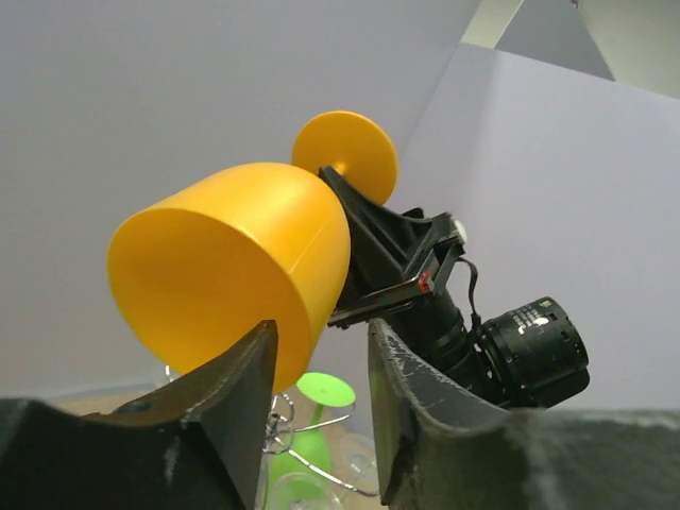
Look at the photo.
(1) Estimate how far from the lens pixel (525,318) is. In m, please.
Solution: Pixel (525,318) sits about 0.290 metres away.
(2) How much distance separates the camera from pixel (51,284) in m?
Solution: 0.639 metres or so.
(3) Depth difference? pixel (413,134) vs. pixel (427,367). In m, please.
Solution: Approximately 0.924 metres.
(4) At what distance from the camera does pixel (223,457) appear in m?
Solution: 0.077 metres.
